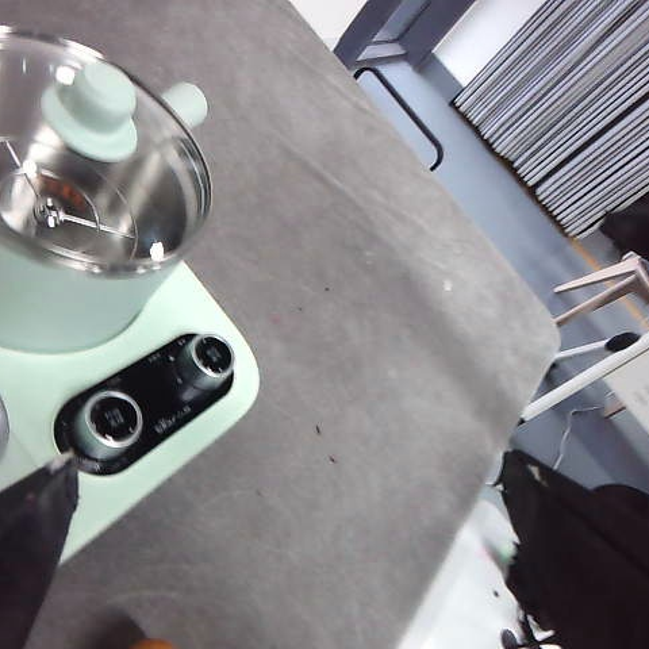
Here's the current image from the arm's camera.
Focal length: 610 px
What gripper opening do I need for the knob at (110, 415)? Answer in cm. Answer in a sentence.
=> Edge to edge, the knob at (110, 415) spans 3.5 centimetres.
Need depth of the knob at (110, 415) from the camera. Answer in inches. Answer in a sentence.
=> Measured from the camera, the knob at (110, 415) is 13.4 inches away.
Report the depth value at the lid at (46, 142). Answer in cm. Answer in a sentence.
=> From the viewpoint of this photo, the lid at (46, 142) is 31.2 centimetres away.
